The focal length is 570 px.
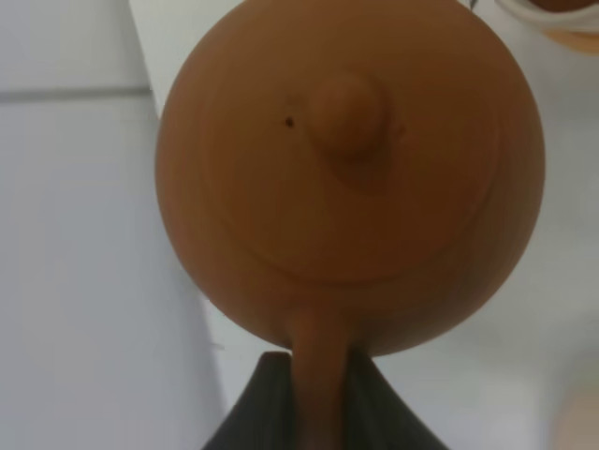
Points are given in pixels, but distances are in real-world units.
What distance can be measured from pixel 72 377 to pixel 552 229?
0.827ft

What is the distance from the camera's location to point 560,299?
18.4 centimetres

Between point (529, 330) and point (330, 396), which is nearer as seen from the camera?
point (330, 396)

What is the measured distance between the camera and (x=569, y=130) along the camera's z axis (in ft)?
0.579

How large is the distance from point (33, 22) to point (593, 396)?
1.023ft

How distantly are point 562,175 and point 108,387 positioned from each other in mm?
246

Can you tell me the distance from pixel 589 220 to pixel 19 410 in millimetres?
295

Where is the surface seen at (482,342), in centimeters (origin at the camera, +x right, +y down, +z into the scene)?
(6.5, 4.2, 20.1)

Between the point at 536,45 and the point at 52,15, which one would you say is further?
the point at 52,15

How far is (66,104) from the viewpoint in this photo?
30.3cm

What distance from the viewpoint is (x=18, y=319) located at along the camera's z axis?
31.0 cm

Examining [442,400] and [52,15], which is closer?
[442,400]

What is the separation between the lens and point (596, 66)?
0.549 ft

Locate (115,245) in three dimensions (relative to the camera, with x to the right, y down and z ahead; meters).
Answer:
(-0.094, 0.012, 0.296)

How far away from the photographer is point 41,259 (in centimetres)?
30.9

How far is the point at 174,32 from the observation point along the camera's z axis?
248 millimetres

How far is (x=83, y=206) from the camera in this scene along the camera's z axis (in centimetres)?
30.1
